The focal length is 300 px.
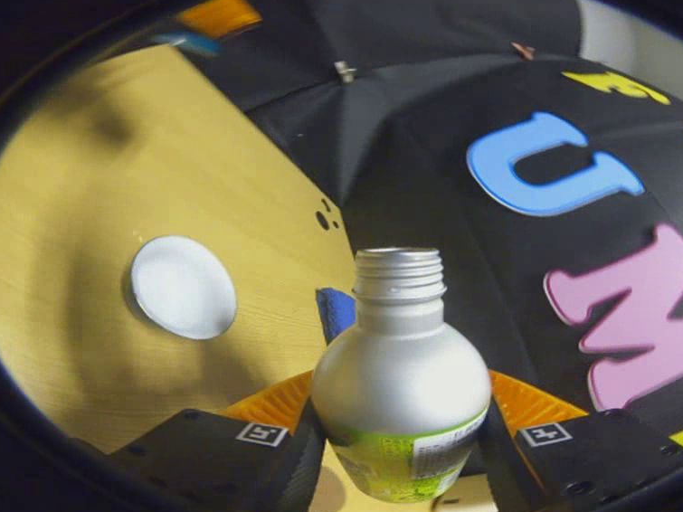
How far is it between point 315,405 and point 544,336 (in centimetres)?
45.3

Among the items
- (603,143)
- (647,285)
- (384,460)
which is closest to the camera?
(384,460)

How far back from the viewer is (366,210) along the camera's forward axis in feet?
2.184

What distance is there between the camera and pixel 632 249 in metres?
0.303

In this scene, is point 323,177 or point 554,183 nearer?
point 554,183

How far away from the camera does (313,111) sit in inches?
21.09

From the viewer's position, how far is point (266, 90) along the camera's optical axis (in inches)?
21.28

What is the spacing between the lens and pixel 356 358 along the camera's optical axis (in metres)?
0.080

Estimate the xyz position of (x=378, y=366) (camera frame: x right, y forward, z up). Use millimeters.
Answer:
(9, 75, -35)

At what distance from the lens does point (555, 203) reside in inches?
16.15

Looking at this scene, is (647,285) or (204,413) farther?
(647,285)

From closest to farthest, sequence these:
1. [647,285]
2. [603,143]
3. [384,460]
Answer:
[384,460] < [647,285] < [603,143]

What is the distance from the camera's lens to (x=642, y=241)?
29.2 cm

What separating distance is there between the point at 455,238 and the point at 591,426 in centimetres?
50.6

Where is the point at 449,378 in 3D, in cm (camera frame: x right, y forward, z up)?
(2.9, 7.1, -4.0)

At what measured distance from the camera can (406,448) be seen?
0.067m

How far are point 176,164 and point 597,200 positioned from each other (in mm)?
666

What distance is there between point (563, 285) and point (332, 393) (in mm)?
473

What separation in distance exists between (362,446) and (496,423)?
0.150ft

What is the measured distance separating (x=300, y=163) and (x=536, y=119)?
1.817 feet

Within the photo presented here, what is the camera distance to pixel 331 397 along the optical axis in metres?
0.080

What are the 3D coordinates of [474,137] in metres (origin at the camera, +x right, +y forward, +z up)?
(0.286, 0.553, 0.311)
